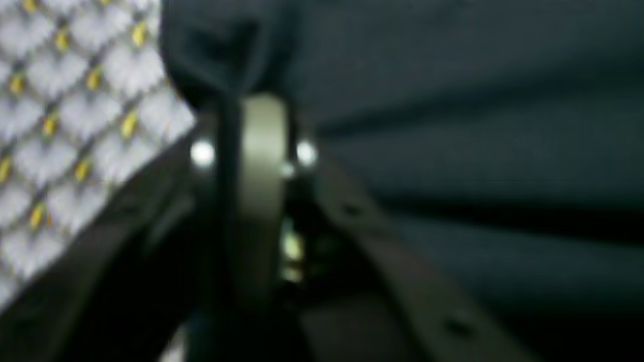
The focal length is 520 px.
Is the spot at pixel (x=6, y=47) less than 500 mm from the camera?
yes
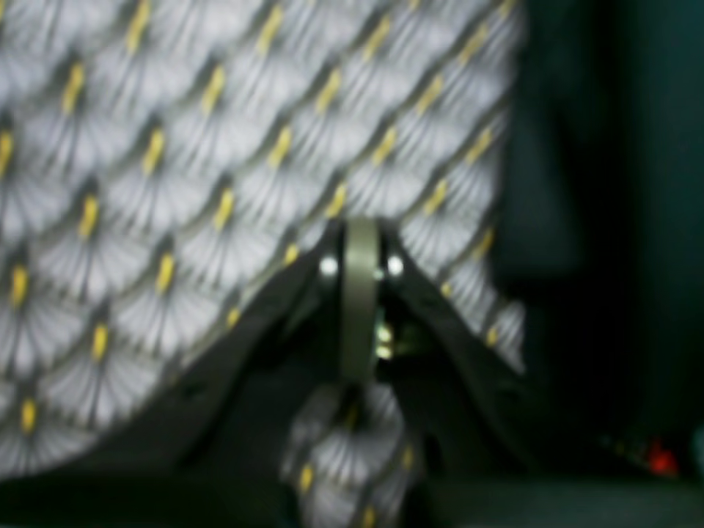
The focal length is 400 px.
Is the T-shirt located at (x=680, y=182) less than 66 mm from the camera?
no
